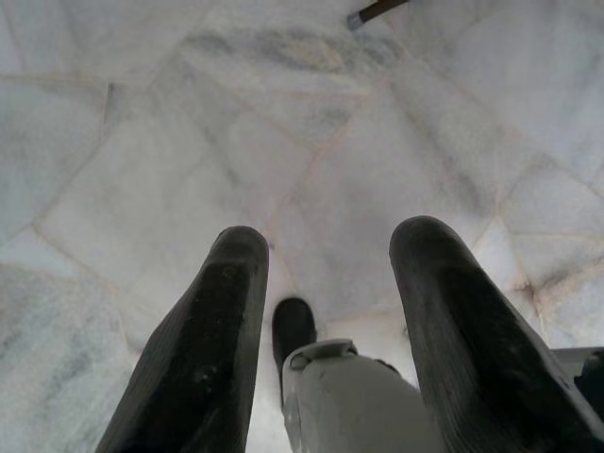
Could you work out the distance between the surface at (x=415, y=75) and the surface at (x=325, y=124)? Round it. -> About 19 cm, straight-line.
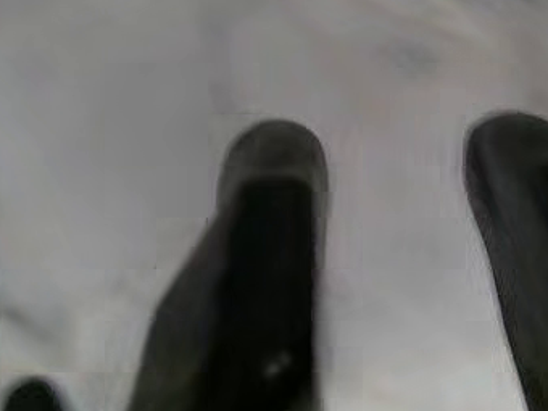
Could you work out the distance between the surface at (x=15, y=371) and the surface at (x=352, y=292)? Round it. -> About 36 cm, straight-line.
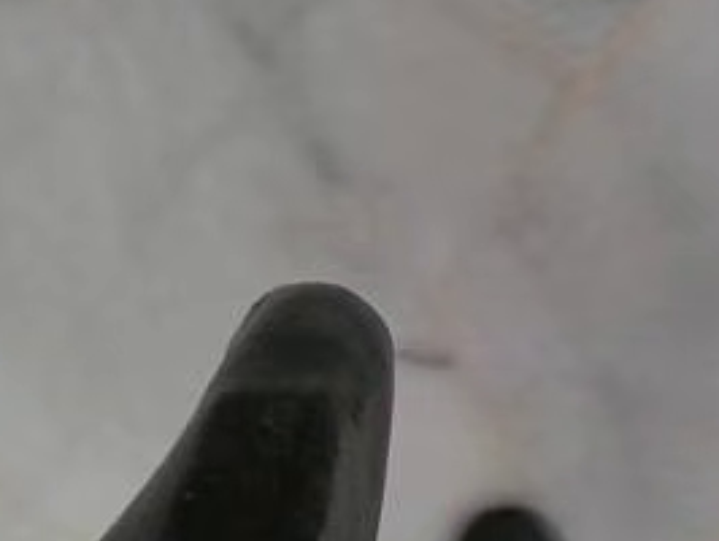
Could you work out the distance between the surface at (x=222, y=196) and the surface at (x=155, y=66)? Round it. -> About 9 cm, straight-line.
